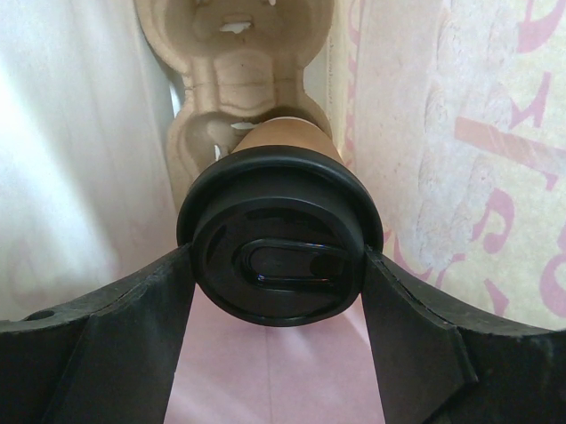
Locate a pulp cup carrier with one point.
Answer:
(230,52)

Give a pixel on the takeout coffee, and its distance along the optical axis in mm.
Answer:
[279, 221], 131 mm

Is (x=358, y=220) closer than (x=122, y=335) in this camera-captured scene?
No

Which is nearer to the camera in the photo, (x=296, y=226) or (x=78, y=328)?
(x=78, y=328)

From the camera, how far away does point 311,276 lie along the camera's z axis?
0.144 metres

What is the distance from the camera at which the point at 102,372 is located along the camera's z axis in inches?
3.02

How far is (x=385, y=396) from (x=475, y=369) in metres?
0.061

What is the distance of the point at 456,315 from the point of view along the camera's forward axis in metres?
0.075

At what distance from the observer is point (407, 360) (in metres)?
0.087

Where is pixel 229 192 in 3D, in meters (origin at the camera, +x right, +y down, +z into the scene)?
(-0.020, -0.007, 0.132)

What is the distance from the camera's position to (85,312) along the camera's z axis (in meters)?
0.079

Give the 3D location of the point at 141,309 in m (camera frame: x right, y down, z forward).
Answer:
(-0.039, 0.027, 0.095)

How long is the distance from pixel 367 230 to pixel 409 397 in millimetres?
69

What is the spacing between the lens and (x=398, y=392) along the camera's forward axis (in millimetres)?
95

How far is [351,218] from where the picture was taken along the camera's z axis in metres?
0.132

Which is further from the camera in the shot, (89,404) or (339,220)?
(339,220)

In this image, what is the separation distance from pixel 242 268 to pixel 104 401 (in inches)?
2.84

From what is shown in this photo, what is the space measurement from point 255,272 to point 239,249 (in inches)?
0.56

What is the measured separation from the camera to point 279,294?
0.479 ft
